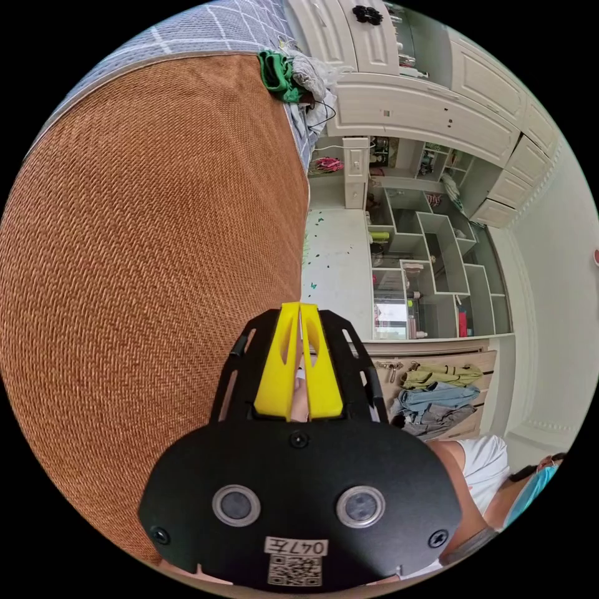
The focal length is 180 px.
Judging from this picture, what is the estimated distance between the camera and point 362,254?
1.926m

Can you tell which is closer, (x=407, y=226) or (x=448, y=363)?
(x=448, y=363)

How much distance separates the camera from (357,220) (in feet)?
6.656

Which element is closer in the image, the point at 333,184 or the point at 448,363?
the point at 448,363

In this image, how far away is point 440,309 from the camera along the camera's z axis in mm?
1798

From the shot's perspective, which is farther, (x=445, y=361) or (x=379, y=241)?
(x=379, y=241)

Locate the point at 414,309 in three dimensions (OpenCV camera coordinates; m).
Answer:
(1.293, 0.049, 1.783)

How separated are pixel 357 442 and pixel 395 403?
6.411 ft

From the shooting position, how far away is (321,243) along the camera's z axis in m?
2.073

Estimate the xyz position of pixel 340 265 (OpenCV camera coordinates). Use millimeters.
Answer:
(446, -457, 1957)

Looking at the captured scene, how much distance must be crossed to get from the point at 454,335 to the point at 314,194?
2544mm

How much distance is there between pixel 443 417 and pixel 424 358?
0.773 m

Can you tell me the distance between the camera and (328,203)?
215.6 centimetres

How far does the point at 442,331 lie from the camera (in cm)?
171.3

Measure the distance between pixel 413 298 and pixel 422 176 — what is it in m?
1.826

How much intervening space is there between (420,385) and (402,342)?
0.481 metres

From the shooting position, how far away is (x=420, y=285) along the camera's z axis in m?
1.908

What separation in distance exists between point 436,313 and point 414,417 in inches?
49.22

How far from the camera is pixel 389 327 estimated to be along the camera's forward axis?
1.776 meters

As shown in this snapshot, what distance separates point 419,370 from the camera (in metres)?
1.426

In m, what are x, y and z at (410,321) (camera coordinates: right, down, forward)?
(1.208, 0.172, 1.734)
